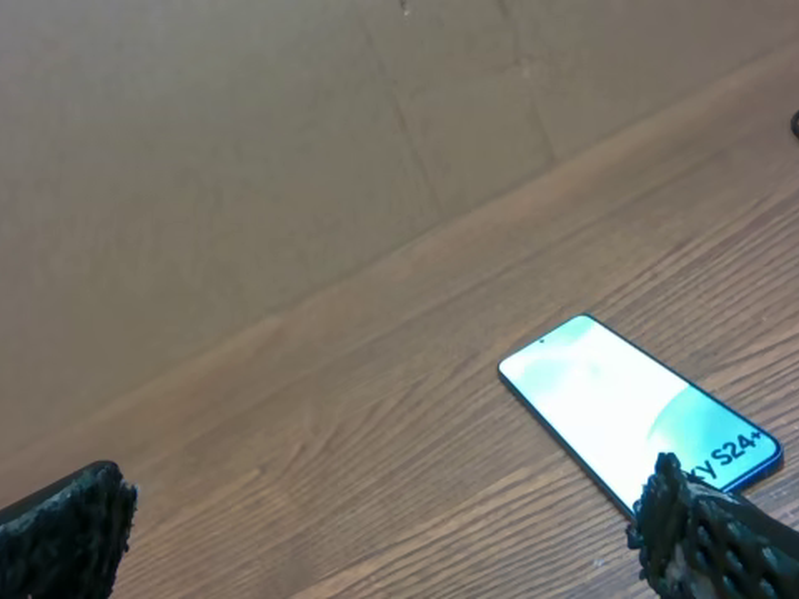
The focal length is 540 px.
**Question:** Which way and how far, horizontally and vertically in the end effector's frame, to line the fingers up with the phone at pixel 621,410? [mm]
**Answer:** 126 mm to the right; 112 mm down.

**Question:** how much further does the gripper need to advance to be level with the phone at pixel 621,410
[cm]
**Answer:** 16.9 cm.

